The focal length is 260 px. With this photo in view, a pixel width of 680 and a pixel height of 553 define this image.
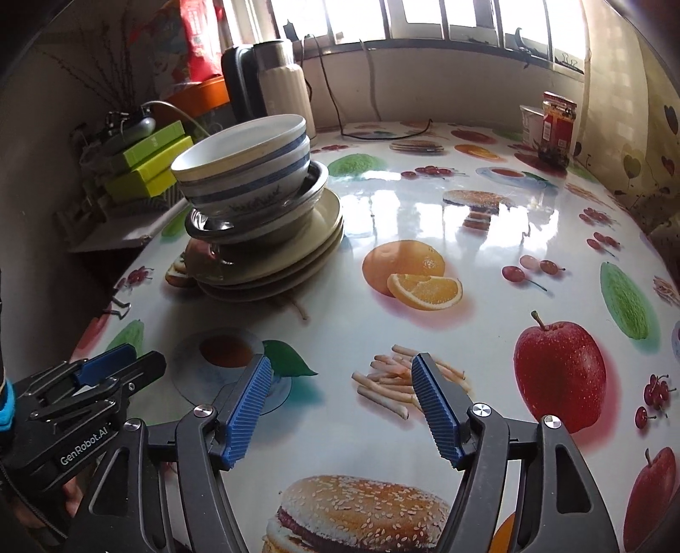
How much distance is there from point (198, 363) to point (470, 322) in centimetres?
19.5

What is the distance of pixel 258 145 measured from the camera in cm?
13.6

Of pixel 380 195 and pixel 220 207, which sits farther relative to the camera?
pixel 380 195

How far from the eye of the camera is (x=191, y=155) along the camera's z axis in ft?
0.577

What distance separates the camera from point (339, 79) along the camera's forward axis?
1.652ft

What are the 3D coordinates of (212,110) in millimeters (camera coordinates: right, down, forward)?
(-305, -428, 463)

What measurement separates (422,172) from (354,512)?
1.171 ft

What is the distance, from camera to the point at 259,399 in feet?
0.321

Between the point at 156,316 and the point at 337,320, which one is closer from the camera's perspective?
the point at 337,320

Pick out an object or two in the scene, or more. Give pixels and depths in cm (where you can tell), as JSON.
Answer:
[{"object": "metal dish", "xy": [255, 221], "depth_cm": 16.6}, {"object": "red jar", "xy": [557, 128]}, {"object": "kettle", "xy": [268, 89], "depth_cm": 34.1}]

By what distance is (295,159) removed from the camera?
161 mm

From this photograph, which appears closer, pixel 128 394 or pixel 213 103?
pixel 128 394

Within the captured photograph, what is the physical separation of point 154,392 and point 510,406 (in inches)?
9.68

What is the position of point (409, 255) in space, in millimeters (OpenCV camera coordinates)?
(57, -28, 207)

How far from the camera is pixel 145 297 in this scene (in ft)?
0.773

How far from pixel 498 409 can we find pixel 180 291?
0.282 metres

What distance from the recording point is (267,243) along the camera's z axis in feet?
0.624

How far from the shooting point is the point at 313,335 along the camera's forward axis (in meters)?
0.172
